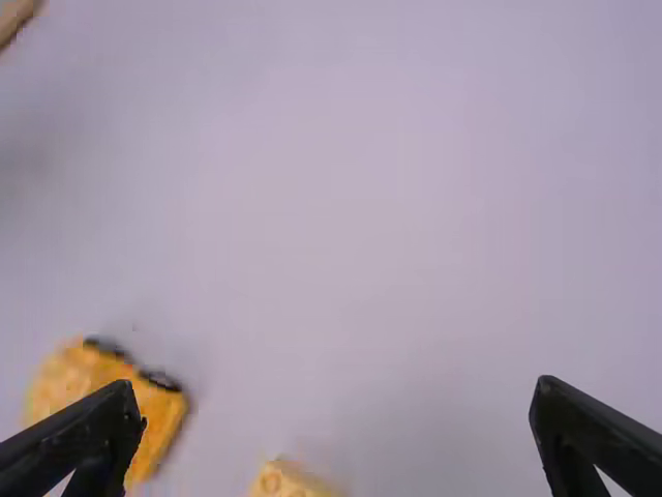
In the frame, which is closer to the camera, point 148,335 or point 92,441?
point 92,441

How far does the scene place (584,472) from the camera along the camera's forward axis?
0.263 ft

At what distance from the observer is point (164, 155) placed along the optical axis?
0.33m

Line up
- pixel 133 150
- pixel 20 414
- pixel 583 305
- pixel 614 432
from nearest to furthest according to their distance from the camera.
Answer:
1. pixel 614 432
2. pixel 583 305
3. pixel 20 414
4. pixel 133 150

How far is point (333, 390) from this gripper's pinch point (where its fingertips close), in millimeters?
154

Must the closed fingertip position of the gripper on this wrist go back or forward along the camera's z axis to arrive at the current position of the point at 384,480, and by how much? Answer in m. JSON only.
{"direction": "forward", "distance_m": 0.125}

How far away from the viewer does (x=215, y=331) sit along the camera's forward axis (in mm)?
266

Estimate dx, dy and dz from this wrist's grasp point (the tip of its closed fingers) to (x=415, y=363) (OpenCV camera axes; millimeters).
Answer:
(48, 31, 145)

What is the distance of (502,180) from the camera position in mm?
275

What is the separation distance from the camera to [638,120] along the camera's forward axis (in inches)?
10.93

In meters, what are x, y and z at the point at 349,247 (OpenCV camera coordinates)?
(0.011, -0.004, 0.274)

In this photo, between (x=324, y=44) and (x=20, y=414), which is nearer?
(x=20, y=414)

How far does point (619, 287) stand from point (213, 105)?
324 mm

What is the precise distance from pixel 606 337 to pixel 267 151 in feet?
0.84

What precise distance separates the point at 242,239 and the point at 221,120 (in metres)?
0.11

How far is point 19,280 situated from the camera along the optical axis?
305 mm

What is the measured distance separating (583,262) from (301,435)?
20.0 cm

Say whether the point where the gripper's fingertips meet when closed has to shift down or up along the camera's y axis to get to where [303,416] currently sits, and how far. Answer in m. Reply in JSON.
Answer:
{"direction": "down", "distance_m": 0.061}

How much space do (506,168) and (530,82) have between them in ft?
0.26

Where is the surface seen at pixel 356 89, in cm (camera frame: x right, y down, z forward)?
(1.9, -13.1, 32.4)

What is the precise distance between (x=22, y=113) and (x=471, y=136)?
1.313 feet

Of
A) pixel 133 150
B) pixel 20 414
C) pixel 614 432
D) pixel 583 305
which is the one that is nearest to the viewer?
pixel 614 432

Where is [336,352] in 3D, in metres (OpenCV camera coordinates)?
(0.003, 0.061, 0.249)

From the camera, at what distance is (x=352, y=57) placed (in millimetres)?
339

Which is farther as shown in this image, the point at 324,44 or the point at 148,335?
the point at 324,44

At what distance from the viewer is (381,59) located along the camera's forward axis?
0.33 m

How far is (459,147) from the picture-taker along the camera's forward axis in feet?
0.95
